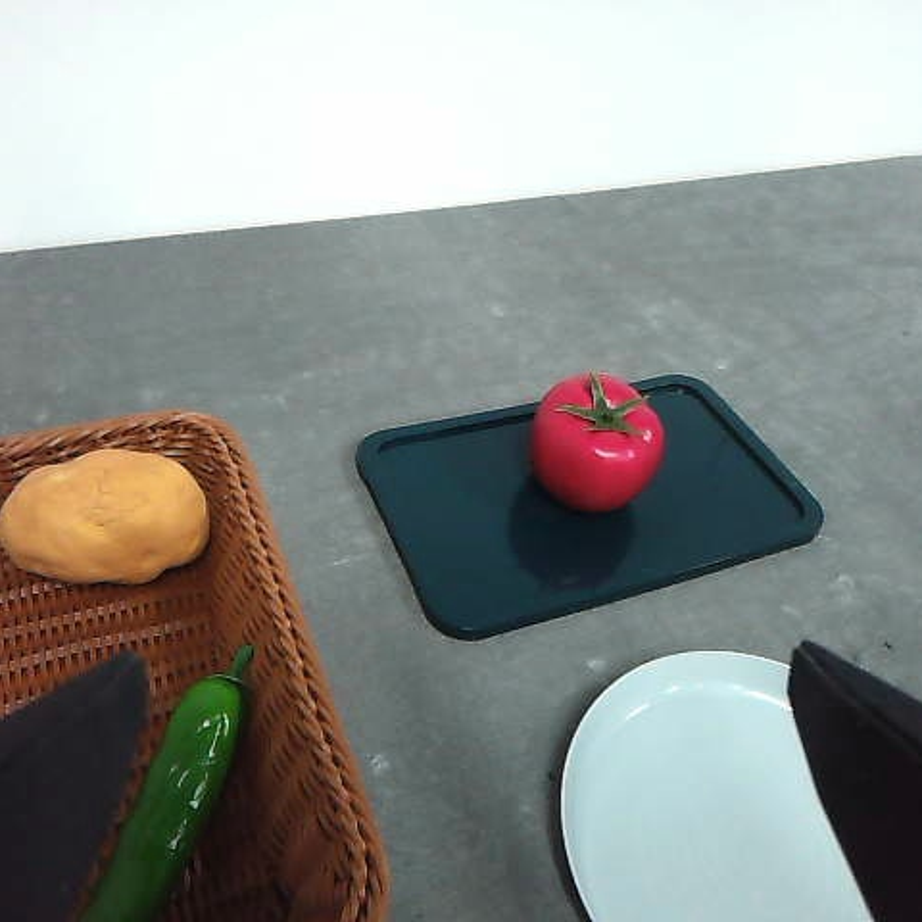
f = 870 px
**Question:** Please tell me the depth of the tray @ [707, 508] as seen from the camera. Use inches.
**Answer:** 21.6 in

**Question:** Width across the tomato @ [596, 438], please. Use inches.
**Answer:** 3.3 in

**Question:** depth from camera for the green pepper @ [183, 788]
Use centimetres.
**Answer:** 34.5 cm

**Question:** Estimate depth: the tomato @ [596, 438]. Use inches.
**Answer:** 19.5 in

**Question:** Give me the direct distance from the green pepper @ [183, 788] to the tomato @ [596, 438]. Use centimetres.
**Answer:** 27.7 cm

